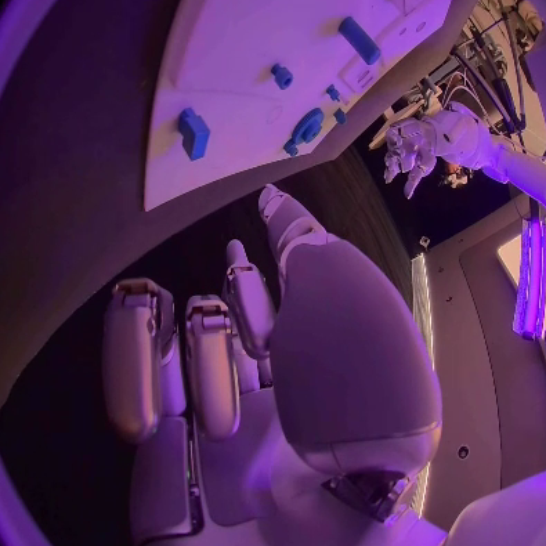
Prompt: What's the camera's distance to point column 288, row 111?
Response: 0.200 m

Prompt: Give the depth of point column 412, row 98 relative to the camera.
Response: 1.010 m

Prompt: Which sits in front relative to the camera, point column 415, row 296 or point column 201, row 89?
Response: point column 201, row 89

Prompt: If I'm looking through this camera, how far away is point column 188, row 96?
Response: 0.097 m

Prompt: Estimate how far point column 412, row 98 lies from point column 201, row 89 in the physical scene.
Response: 1.841 m

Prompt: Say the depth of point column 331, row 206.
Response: 1.174 m

